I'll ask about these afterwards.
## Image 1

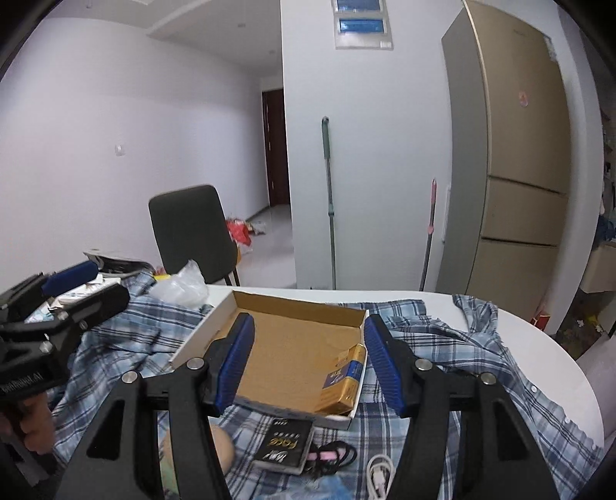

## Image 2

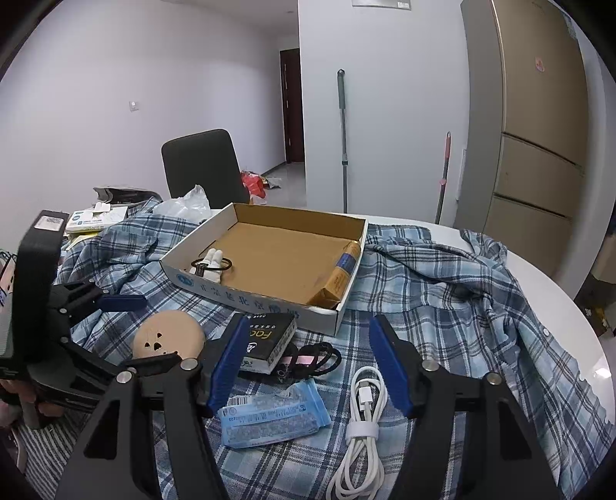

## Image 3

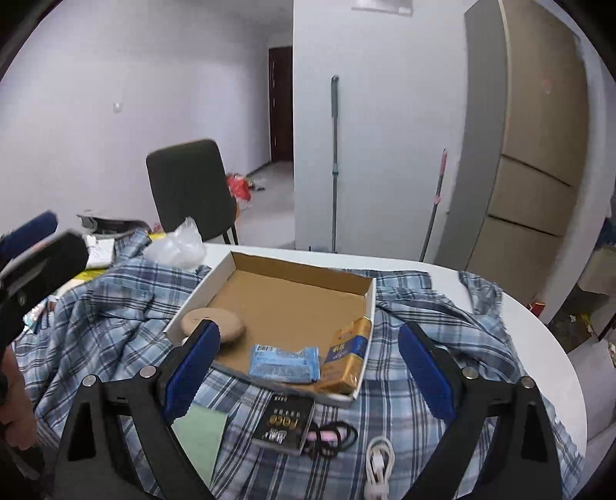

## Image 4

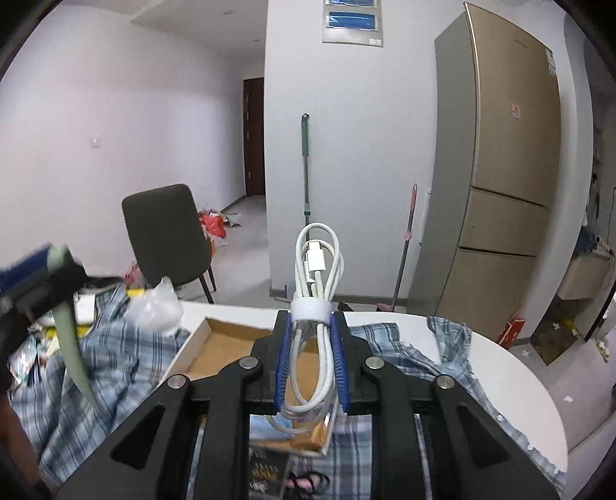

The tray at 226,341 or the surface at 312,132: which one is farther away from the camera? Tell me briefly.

It's the surface at 312,132.

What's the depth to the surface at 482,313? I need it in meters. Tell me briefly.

About 0.923 metres from the camera.

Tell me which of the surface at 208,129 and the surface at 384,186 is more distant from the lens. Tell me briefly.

The surface at 208,129 is further away.

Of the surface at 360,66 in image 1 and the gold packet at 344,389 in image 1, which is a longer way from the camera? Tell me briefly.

The surface at 360,66 in image 1 is the more distant one.

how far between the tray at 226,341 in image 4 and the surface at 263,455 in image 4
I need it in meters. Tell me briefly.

Around 0.220 metres, point to point.

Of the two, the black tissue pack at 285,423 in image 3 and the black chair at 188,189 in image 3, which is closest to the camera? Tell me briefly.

The black tissue pack is closer.

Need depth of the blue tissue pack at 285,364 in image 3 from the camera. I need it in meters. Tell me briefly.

It's 0.239 metres away.

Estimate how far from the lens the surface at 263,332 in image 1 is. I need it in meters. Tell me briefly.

I'd estimate 0.366 metres.

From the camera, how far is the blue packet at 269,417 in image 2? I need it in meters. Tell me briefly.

The blue packet at 269,417 in image 2 sits about 0.133 metres away.

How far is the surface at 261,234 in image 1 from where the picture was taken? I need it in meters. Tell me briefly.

Depth: 3.038 metres.

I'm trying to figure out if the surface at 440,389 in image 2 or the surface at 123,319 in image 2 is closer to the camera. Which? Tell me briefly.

The closer one is the surface at 440,389 in image 2.

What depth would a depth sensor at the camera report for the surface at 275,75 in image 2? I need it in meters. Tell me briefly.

Approximately 3.030 metres.

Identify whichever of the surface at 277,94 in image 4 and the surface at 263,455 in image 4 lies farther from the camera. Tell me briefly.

The surface at 277,94 in image 4 is the more distant one.

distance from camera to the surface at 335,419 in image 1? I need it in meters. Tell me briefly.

The depth is 0.198 metres.

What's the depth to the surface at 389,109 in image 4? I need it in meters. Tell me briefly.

Depth: 1.014 metres.

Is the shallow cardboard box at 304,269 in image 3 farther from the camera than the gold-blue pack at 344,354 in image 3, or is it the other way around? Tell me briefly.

The shallow cardboard box is deeper.

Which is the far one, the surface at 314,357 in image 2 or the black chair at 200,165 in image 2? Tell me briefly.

The black chair at 200,165 in image 2, I'd say.

